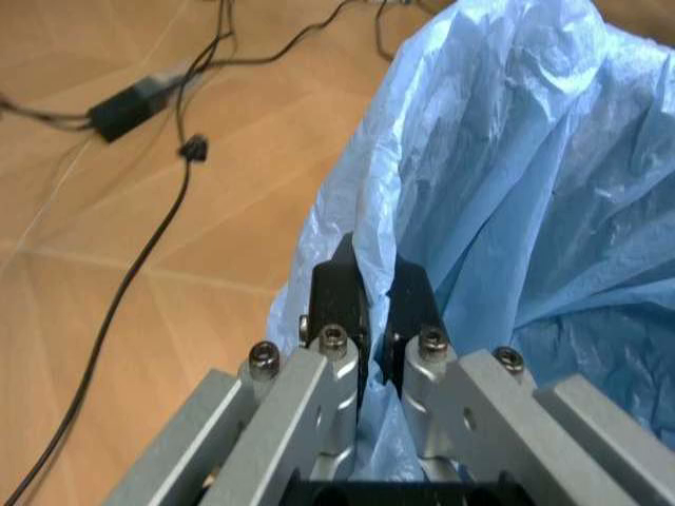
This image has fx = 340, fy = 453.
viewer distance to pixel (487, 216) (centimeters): 16
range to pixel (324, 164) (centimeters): 61
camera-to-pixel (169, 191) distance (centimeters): 56
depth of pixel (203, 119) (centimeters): 65
